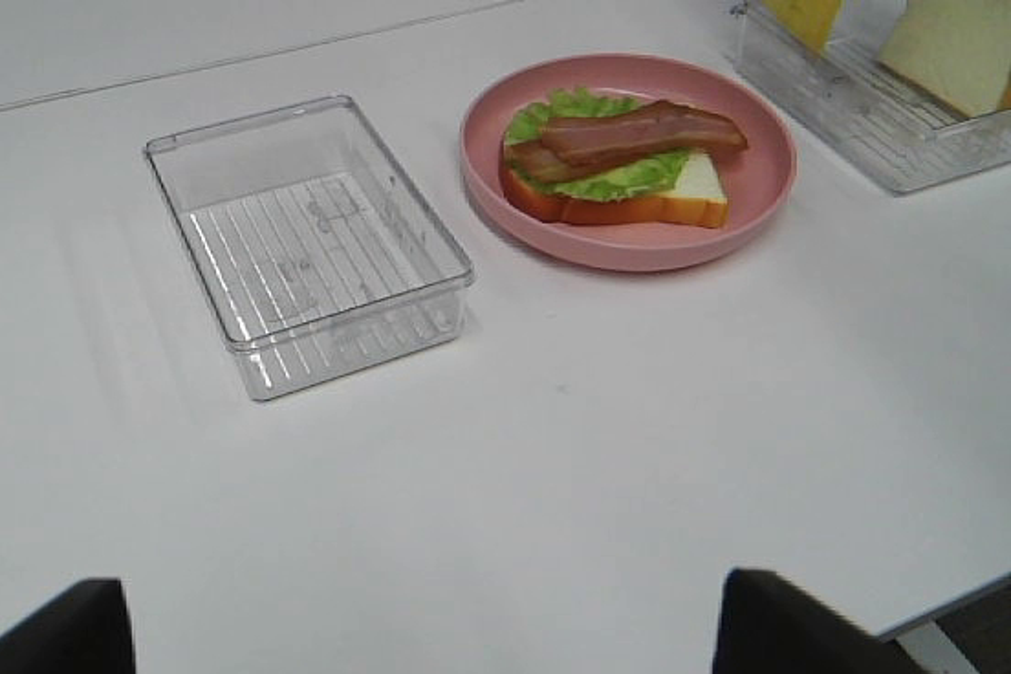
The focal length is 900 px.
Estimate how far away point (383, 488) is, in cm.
43.6
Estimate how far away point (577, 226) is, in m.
0.56
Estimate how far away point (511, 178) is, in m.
0.56
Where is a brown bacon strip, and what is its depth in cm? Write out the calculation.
Pixel: (610, 141)
Edges: (543, 146), (732, 122)
Size in pixels = sqrt((732 - 543)^2 + (146 - 122)^2) = 191 px
Actual size: about 12.4 cm
Depth = focal length * actual size / size in pixels = 900 * 12.4 / 191 = 58.4 cm
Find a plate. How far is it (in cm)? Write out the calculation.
Pixel: (757, 178)
Edges: (462, 162), (795, 162)
Size in pixels = 795 - 462 = 333 px
Actual size: about 20.4 cm
Depth = focal length * actual size / size in pixels = 900 * 20.4 / 333 = 55.1 cm
